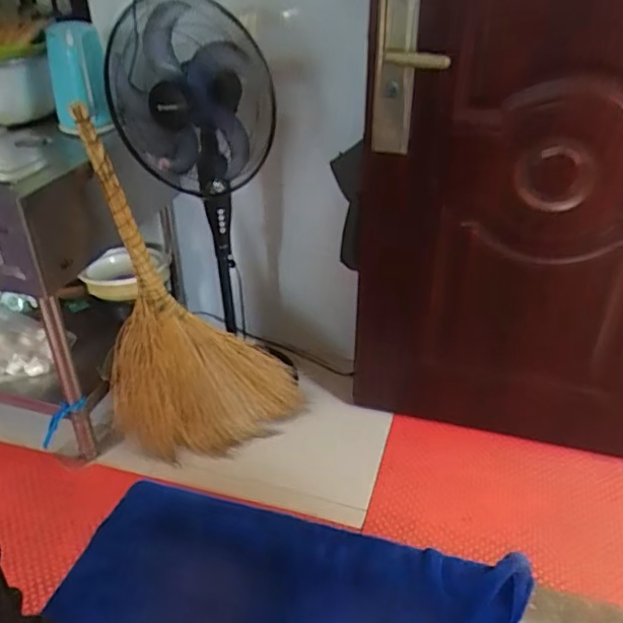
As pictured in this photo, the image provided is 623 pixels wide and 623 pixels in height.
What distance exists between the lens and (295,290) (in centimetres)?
185.0

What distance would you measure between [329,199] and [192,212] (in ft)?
1.28

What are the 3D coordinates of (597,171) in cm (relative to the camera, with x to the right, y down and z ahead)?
(59.8, -29.2, 125.6)

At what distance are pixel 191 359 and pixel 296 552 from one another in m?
1.05

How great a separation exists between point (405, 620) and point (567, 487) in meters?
1.21

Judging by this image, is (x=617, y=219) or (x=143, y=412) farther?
(x=143, y=412)

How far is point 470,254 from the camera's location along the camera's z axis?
141.5cm

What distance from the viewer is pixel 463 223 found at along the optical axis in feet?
4.39

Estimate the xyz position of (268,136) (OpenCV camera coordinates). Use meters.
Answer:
(-0.092, -0.375, 1.284)

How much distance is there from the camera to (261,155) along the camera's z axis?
1346 mm

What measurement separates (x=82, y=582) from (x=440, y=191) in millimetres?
1059

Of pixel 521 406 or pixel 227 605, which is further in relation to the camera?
pixel 521 406

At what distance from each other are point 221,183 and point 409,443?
88.1 cm

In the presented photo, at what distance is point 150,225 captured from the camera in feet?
5.74

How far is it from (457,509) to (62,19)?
1502mm

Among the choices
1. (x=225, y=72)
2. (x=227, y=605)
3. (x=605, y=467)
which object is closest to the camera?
(x=227, y=605)

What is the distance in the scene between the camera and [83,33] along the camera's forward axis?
129.7 centimetres

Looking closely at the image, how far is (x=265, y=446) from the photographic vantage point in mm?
1694

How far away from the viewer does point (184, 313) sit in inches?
58.61

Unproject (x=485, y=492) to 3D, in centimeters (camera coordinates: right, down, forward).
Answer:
(45.2, 47.1, 155.8)

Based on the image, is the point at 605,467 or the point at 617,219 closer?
the point at 617,219

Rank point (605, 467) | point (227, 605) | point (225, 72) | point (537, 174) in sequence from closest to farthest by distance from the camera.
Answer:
1. point (227, 605)
2. point (225, 72)
3. point (537, 174)
4. point (605, 467)

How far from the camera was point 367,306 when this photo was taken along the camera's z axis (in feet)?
5.75
